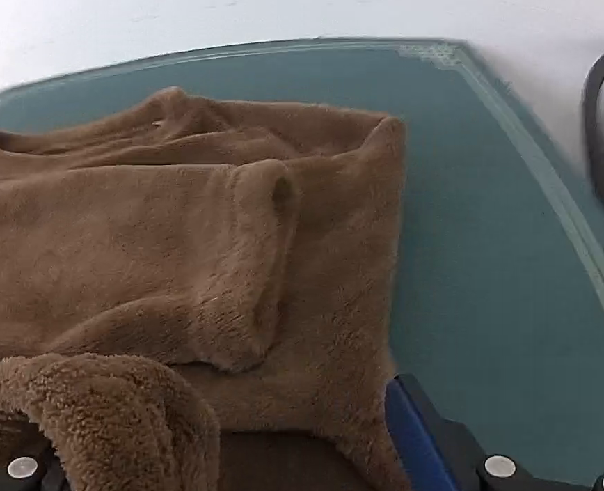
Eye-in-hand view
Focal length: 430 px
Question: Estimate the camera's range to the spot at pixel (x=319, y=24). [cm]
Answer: Measured from the camera, the spot at pixel (x=319, y=24) is 49.7 centimetres away.

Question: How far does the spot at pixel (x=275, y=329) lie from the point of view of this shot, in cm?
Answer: The z-distance from the camera to the spot at pixel (x=275, y=329) is 17.7 centimetres.

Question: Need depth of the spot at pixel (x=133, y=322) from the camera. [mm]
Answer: The distance between the lens and the spot at pixel (x=133, y=322) is 168 millimetres.

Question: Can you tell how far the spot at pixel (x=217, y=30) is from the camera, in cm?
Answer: The spot at pixel (x=217, y=30) has a depth from the camera of 50.2 centimetres.

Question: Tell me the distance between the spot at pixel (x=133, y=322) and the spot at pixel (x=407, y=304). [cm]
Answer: From the spot at pixel (x=133, y=322) to the spot at pixel (x=407, y=304) it is 13.2 centimetres.

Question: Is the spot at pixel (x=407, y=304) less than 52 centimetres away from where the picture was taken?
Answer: yes

